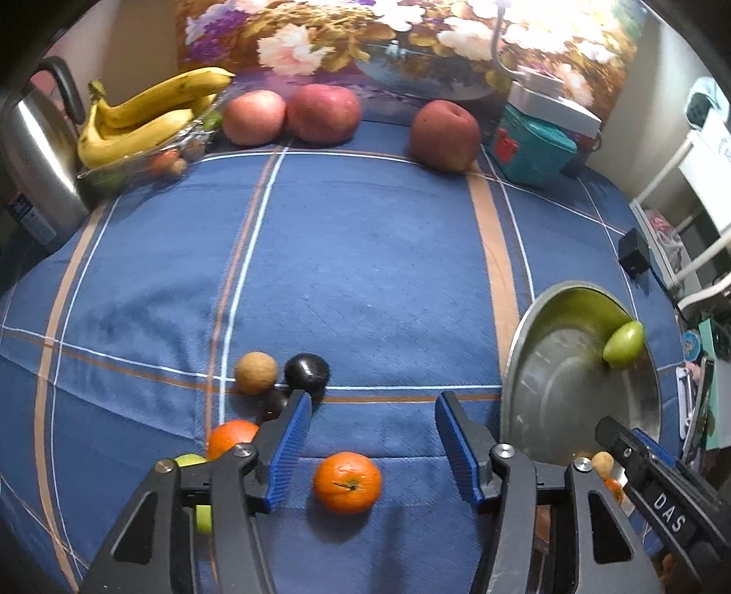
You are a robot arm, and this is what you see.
### Please tell me the depth of the surface at [251, 477] as seen from the camera. Measure in metres.
Depth: 0.069 m.

### What's the camera's distance to the surface at [490, 325] in metres?
The surface at [490, 325] sits about 0.198 m away.

### Checking: how far is the surface at [395, 335] from my camera right now in metres?
Maybe 0.186 m.

